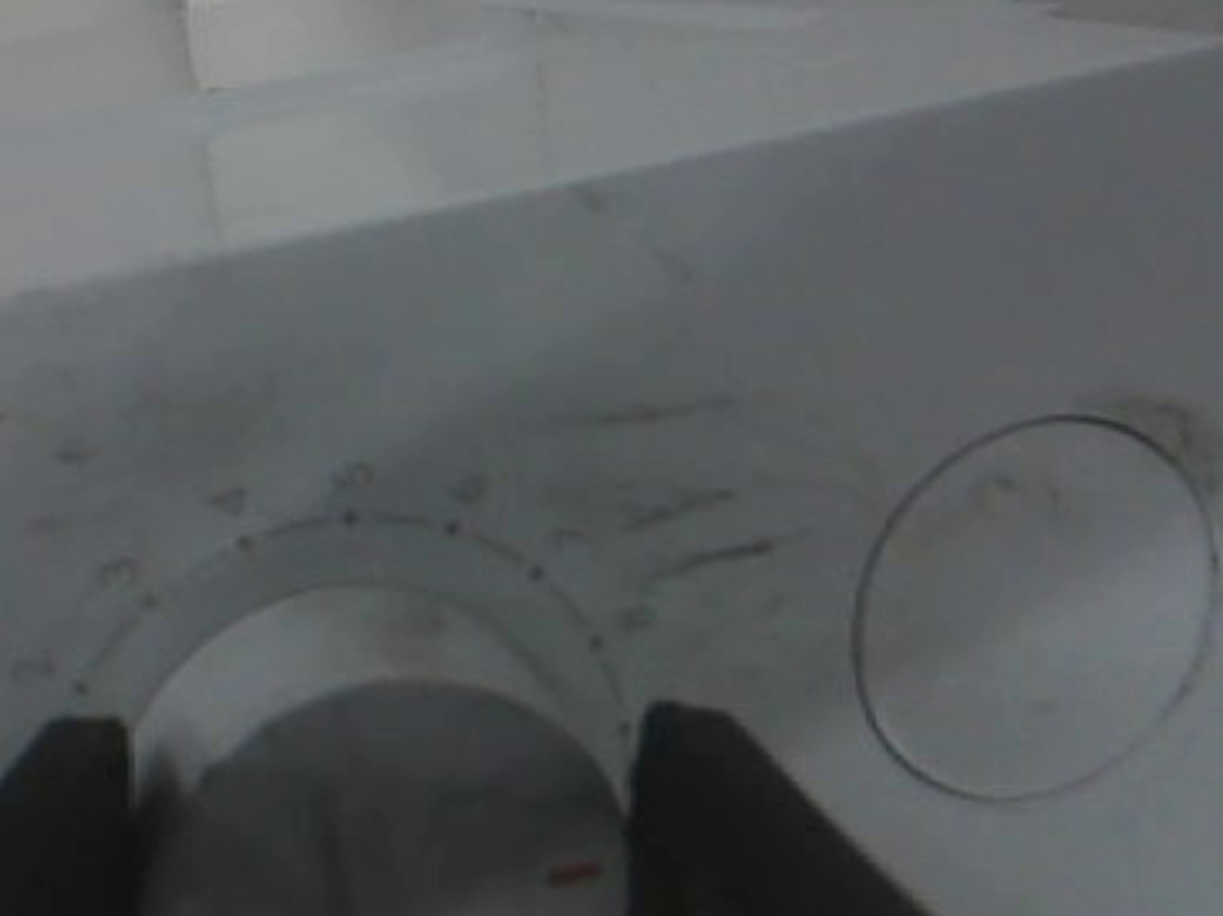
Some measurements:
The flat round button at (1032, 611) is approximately 0.036 meters in width.
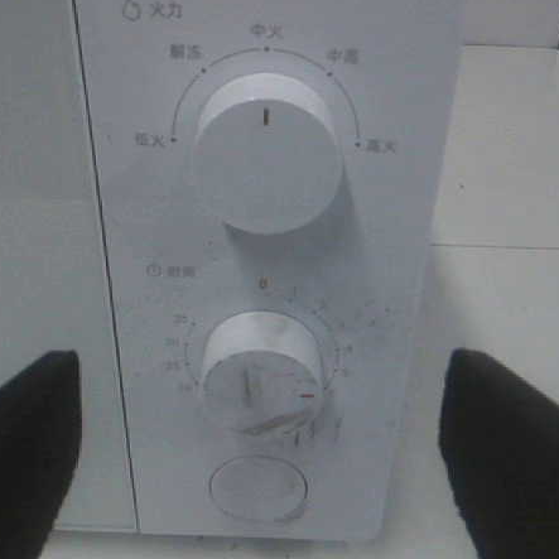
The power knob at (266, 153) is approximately 0.035 meters in width.
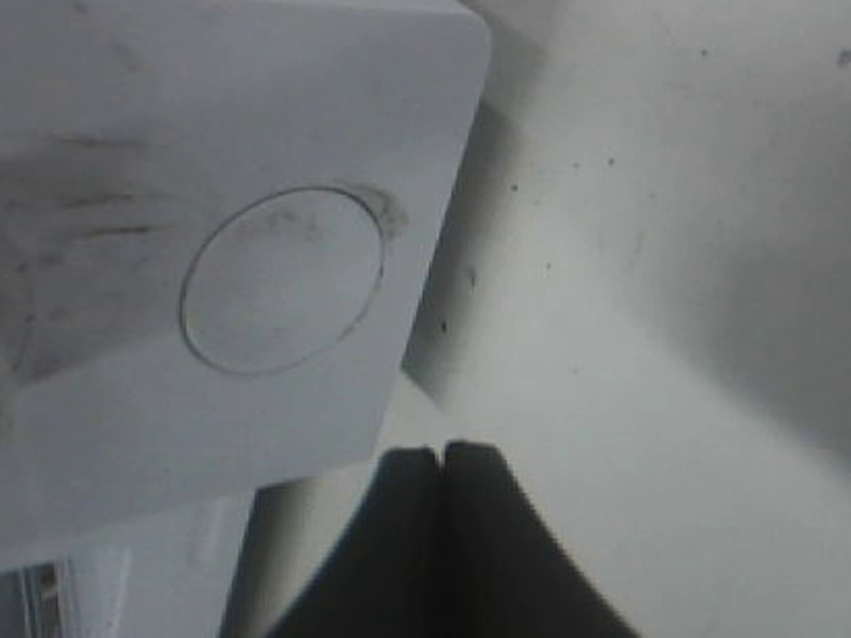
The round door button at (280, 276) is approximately 0.035 meters in width.
